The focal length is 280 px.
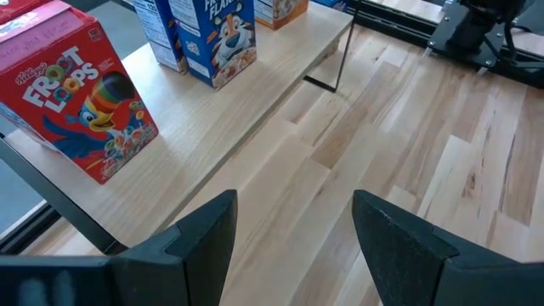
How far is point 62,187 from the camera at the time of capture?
245 mm

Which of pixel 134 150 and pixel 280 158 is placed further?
pixel 280 158

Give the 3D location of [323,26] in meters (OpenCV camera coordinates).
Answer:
(0.068, -0.177, 0.377)

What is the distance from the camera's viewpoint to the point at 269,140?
1.493 feet

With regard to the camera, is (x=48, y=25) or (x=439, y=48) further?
(x=439, y=48)

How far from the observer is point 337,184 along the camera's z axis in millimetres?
411

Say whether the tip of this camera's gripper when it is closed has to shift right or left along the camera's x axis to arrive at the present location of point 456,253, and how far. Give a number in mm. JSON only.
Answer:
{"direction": "right", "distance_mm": 30}

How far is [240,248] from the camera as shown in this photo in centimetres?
36.1

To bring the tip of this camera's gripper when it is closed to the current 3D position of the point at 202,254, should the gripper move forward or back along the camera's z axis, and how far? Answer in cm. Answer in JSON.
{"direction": "back", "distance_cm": 4.2}

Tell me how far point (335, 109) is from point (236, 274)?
0.317 metres

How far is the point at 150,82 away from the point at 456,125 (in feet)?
1.588

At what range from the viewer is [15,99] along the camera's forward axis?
160mm

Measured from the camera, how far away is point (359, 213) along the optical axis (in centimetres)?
9.9

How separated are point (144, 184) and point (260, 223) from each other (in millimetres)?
178

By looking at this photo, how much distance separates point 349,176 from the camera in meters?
0.418

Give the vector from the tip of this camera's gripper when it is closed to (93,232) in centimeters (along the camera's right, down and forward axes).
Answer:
(-13.9, 3.6, 8.5)

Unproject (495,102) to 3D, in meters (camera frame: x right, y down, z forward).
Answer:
(0.408, -0.097, 0.501)

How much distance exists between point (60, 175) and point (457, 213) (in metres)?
0.479

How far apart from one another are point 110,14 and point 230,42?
2515 millimetres

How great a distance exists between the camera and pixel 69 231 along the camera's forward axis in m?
0.373

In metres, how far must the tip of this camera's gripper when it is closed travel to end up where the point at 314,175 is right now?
0.314

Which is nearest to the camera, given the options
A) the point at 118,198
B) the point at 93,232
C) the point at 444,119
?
the point at 93,232

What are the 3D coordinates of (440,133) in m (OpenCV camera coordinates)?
(0.281, -0.036, 0.461)

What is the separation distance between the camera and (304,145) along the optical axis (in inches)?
17.68

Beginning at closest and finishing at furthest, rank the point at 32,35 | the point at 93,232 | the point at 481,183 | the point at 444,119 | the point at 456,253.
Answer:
the point at 456,253
the point at 32,35
the point at 93,232
the point at 481,183
the point at 444,119

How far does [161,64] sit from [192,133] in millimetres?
120
